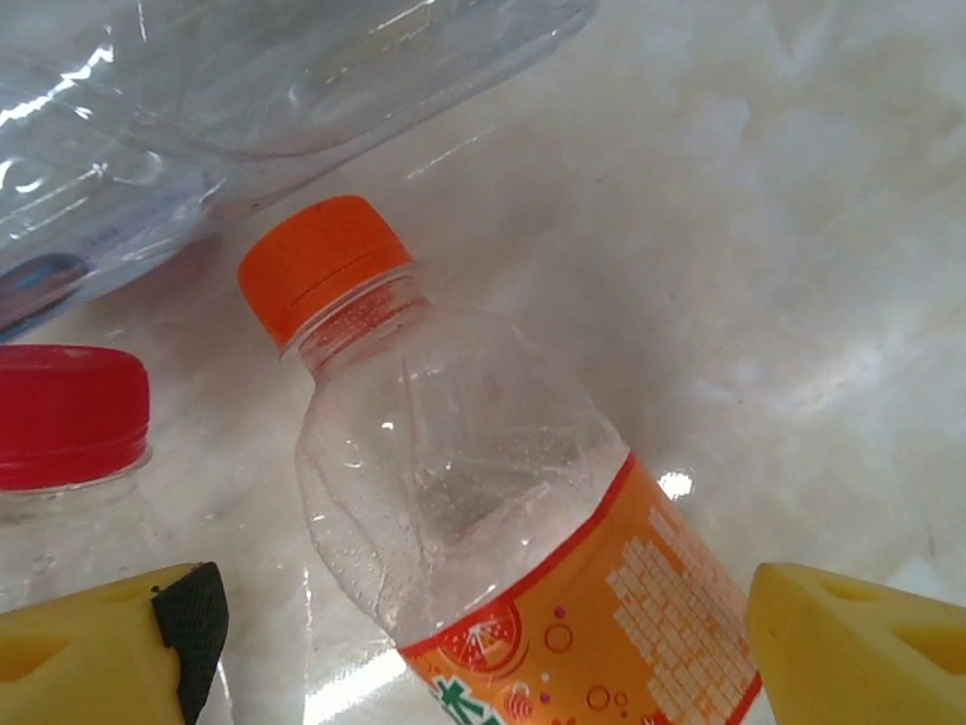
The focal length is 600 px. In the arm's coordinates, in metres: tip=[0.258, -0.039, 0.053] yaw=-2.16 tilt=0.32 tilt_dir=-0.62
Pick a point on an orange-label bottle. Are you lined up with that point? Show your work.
Orange-label bottle: pixel (498, 521)
Spot straight below the gripper: (487, 593)
Error right in the picture ≈ 0.002 m
Error up in the picture ≈ 0.011 m
Picture right, in the arm's axes = (cos(yaw), sin(yaw)) = (cos(-2.16), sin(-2.16)) = (-0.556, -0.831)
Picture up, in the arm's axes = (-sin(yaw), cos(yaw)) = (0.831, -0.556)
Move = error right × picture right + error up × picture up = 0.002 × (-0.556, -0.831) + 0.011 × (0.831, -0.556) = (0.008, -0.008) m
New position = tip + move = (0.258, -0.039) + (0.008, -0.008) = (0.266, -0.047) m
Distance to move = √(0.008² + (-0.008)²) = 0.011 m
Lined up (within 0.02 m)? 0.011 < 0.02, so yes
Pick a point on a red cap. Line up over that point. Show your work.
Red cap: pixel (68, 416)
Spot straight below the gripper: (487, 593)
Error right in the picture ≈ -0.070 m
Error up in the picture ≈ 0.027 m
Picture right, in the arm's axes = (cos(yaw), sin(yaw)) = (cos(-2.16), sin(-2.16)) = (-0.556, -0.831)
Picture up, in the arm's axes = (-sin(yaw), cos(yaw)) = (0.831, -0.556)
Move = error right × picture right + error up × picture up = -0.070 × (-0.556, -0.831) + 0.027 × (0.831, -0.556) = (0.061, 0.043) m
New position = tip + move = (0.258, -0.039) + (0.061, 0.043) = (0.319, 0.004) m
Distance to move = √(0.061² + 0.043²) = 0.075 m
Lined up already (within 0.02 m)? 0.075 ≥ 0.02, so no
